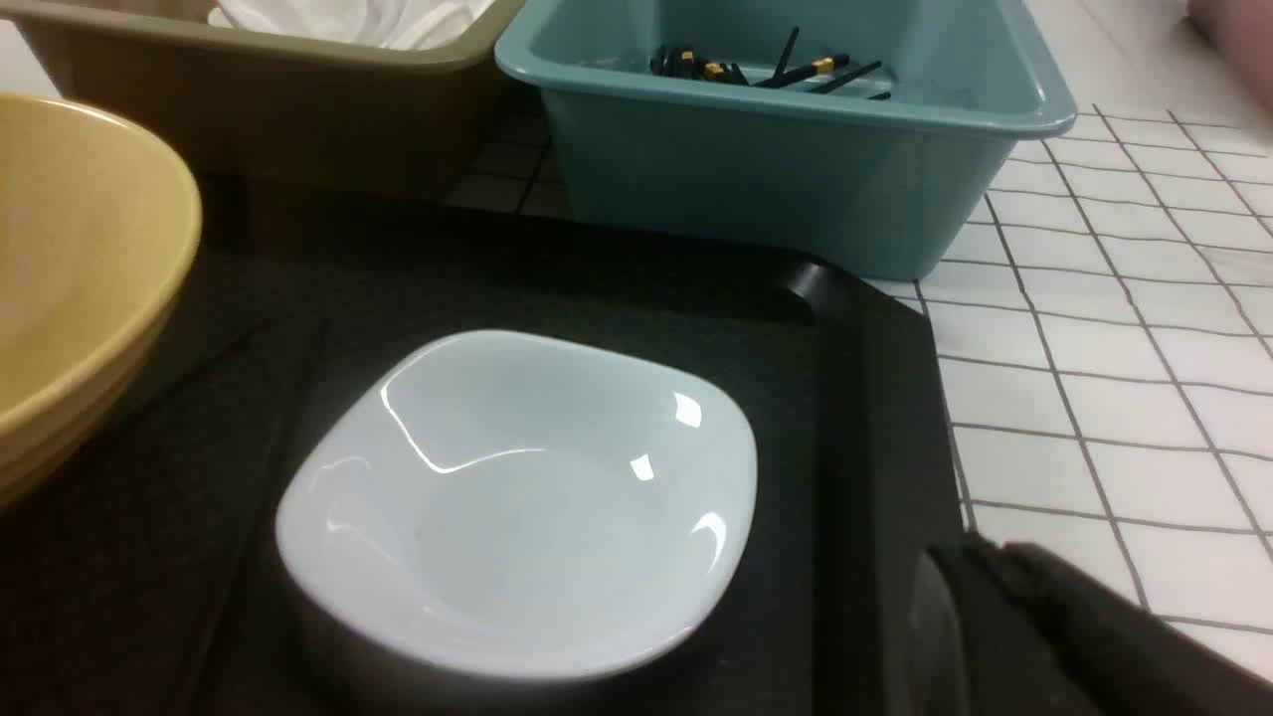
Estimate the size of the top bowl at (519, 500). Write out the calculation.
True size ≈ 13.2 cm
Opposite edges: (306, 463), (739, 558)
Size in the image = √((739 − 306)² + (558 − 463)²) = 443 px
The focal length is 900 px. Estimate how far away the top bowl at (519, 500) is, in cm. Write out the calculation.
Depth = focal length × true size ÷ size in the image = 900 × 13.2 ÷ 443 = 26.8 cm
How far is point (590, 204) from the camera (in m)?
0.426
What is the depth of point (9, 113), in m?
0.304
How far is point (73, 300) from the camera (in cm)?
31.5
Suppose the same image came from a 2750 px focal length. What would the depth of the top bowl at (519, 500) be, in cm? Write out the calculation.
Depth = focal length × true size ÷ size in the image = 2750 × 13.2 ÷ 443 = 81.9 cm
